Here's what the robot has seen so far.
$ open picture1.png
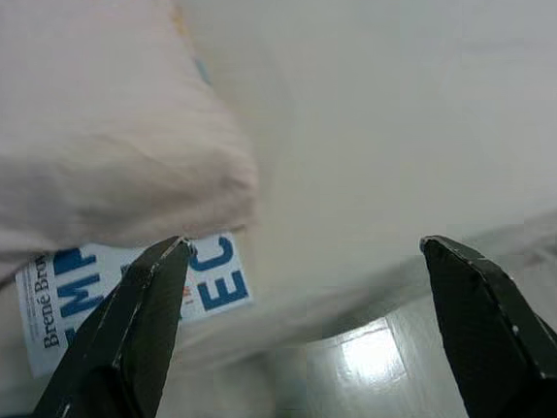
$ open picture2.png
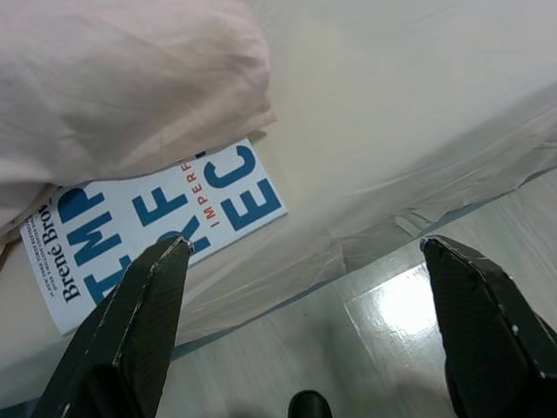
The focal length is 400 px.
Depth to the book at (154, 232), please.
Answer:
approximately 33.1cm
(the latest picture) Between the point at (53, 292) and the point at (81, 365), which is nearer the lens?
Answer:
the point at (81, 365)
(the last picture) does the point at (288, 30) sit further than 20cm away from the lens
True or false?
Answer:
true
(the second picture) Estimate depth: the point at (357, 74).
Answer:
approximately 36.5cm
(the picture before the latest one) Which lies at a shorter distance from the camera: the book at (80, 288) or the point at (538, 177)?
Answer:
the book at (80, 288)
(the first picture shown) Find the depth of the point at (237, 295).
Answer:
approximately 37.3cm
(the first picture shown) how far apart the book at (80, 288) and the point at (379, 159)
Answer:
approximately 32.5cm
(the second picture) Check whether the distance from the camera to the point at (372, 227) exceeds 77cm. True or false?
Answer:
false
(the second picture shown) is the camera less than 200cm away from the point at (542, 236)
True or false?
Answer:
true
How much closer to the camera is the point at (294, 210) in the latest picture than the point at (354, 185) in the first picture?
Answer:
6.4cm
